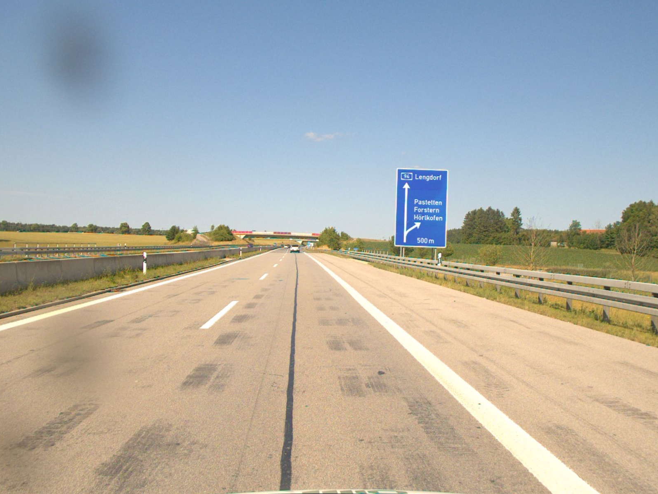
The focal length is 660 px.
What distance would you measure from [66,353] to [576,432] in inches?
278

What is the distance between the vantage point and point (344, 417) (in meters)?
6.09

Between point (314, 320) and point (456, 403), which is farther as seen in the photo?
point (314, 320)

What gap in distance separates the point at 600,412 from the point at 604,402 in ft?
1.59

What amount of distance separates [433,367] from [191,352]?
3.56 m

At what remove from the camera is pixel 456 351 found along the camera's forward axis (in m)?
10.1

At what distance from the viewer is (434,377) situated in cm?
803

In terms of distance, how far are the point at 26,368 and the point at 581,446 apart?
6.64 metres

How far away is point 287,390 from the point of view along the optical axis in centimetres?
724

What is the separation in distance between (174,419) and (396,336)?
6.26m

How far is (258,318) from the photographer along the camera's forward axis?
568 inches

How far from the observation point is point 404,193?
50.1 metres

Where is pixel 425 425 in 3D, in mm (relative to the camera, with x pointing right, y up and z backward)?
(846, -1502, -5873)

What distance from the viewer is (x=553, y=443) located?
5406 millimetres

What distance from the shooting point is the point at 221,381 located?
764 centimetres

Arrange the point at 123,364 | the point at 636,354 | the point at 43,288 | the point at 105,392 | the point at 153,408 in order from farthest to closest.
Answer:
the point at 43,288, the point at 636,354, the point at 123,364, the point at 105,392, the point at 153,408

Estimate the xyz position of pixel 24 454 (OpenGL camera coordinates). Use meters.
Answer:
(-2.27, -1.48, -4.93)

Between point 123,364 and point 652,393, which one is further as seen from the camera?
point 123,364

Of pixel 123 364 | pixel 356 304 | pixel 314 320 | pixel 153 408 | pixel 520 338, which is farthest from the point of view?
pixel 356 304

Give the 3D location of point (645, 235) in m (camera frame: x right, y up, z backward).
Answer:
(30.36, 1.07, -64.06)

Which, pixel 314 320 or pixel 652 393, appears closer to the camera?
pixel 652 393

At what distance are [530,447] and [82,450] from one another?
345 cm

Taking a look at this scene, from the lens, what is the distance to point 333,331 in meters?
12.3
